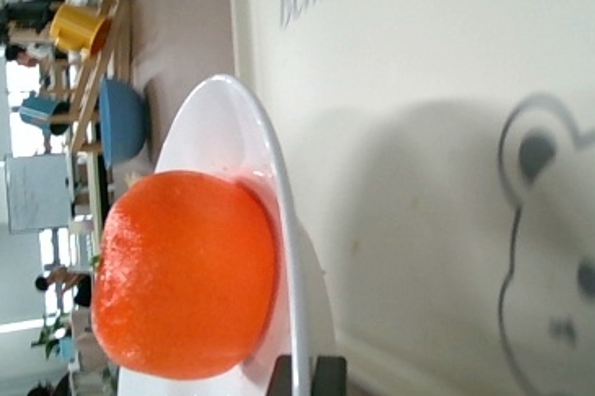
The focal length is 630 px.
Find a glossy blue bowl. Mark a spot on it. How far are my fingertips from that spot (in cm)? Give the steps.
Where the fingertips would meet: at (314, 395), depth ≈ 16.4 cm
Glossy blue bowl: at (121, 110), depth ≈ 88.5 cm
Ahead = object depth - fingertip depth = 88.5 - 16.4 = 72.1 cm
Right of the fingertips ≈ -31.9 cm
Down from the fingertips ≈ -13.8 cm
Distance = sqrt(ahead^2 + right^2 + down^2) = sqrt(72.1^2 + (-31.9)^2 + (-13.8)^2) = 80.0 cm
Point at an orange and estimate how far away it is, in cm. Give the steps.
Location: (186, 269)
Opposite edges: (169, 377), (203, 175)
Span in the image = sqrt((203 - 169)^2 + (377 - 175)^2) = 205 px
Actual span ≈ 6.5 cm
Distance from the camera = focal length * actual span / span in the image = 630 * 6.5 / 205 = 20.0 cm
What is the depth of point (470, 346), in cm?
21.8
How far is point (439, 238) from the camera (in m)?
0.232
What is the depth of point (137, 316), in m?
0.188
